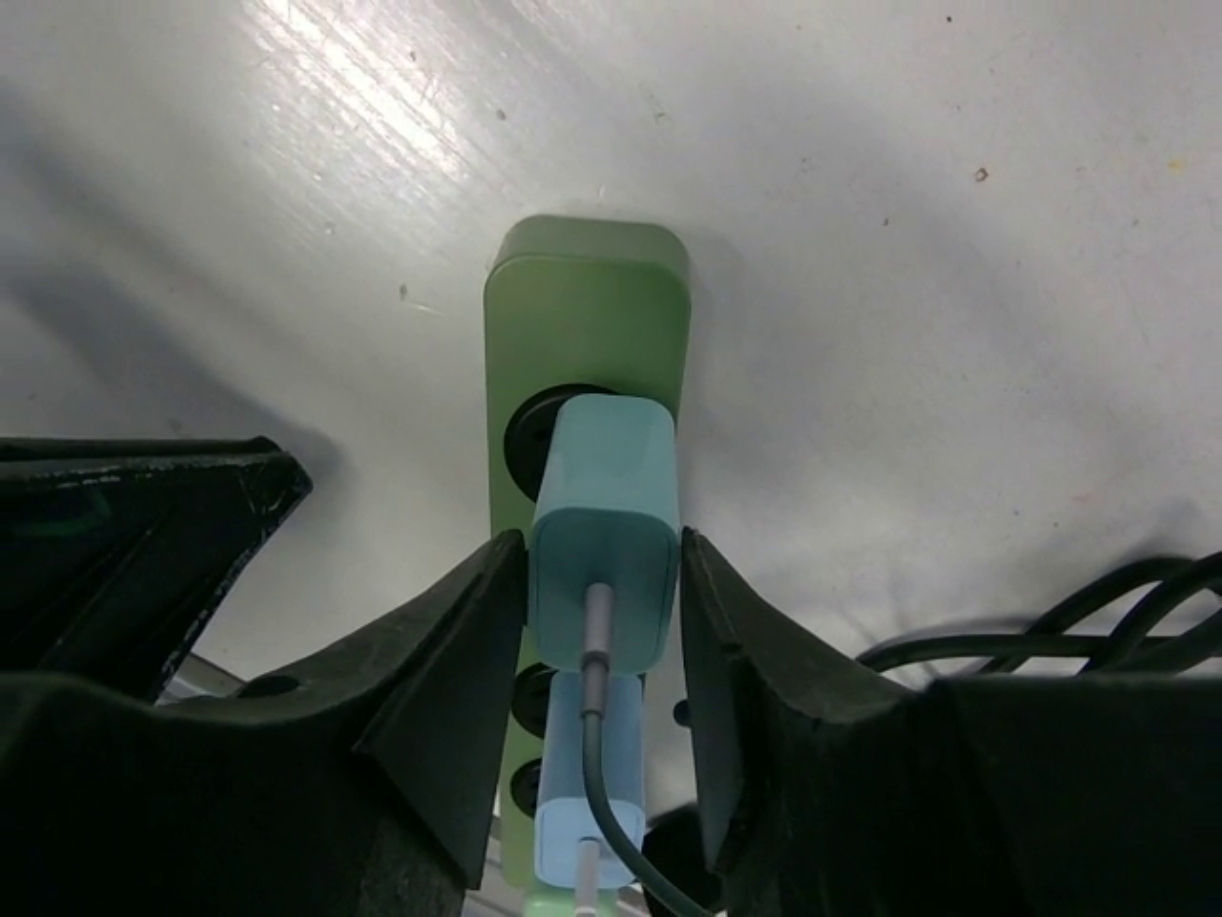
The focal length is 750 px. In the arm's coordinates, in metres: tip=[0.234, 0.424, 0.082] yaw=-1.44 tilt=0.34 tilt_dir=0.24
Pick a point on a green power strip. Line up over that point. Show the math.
Green power strip: at (587, 297)
Where the gripper would land: (599, 548)
Gap right in the image ≈ -0.005 m
Gap up in the image ≈ 0.039 m
Image right, in the arm's axes = (cos(yaw), sin(yaw)) = (cos(-1.44), sin(-1.44)) = (0.130, -0.991)
Image up, in the arm's axes = (-sin(yaw), cos(yaw)) = (0.991, 0.130)
Move = gap right · image right + gap up · image up = -0.005 · (0.130, -0.991) + 0.039 · (0.991, 0.130) = (0.038, 0.010) m
New position = tip + move = (0.234, 0.424) + (0.038, 0.010) = (0.272, 0.434) m
Distance to move = √(0.038² + 0.010²) = 0.039 m
Lined up already (within 0.02 m)? 0.039 ≥ 0.02, so no
